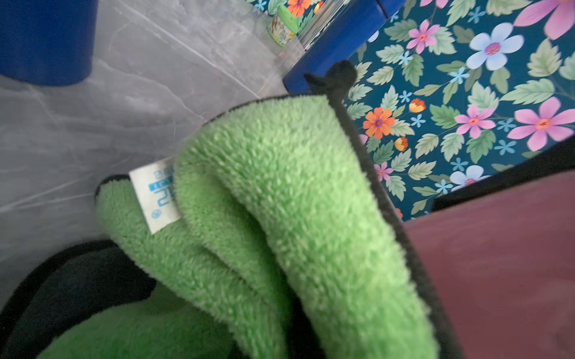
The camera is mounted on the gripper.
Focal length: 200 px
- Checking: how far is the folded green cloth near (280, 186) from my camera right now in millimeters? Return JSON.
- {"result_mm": 48}
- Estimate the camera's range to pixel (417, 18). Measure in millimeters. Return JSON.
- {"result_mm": 515}
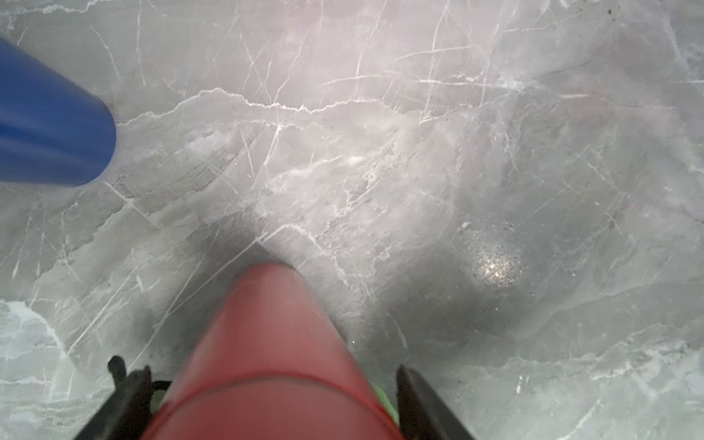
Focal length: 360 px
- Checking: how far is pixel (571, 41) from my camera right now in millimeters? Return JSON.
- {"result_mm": 286}
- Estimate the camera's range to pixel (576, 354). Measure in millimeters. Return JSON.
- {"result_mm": 298}
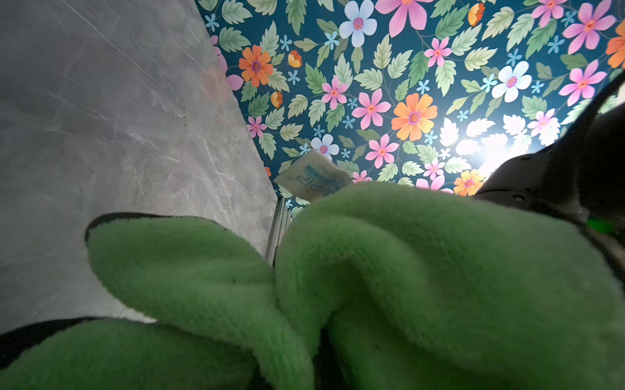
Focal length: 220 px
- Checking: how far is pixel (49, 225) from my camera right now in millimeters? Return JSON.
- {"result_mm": 146}
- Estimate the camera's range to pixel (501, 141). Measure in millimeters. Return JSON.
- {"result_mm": 600}
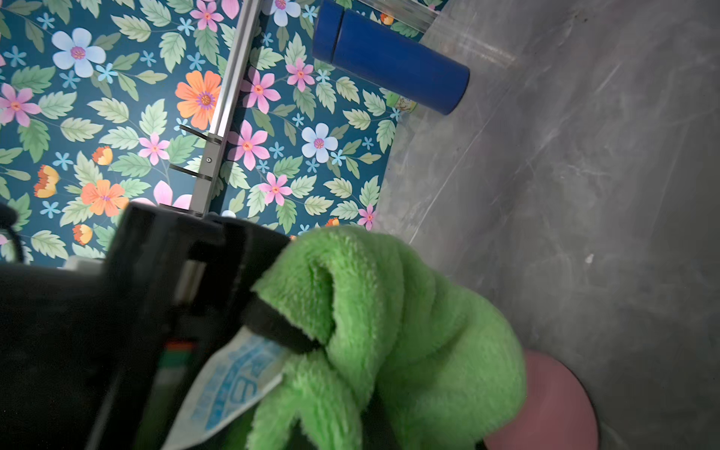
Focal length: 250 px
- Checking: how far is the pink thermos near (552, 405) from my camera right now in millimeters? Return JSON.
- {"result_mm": 154}
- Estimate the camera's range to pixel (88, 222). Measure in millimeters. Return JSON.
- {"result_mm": 526}
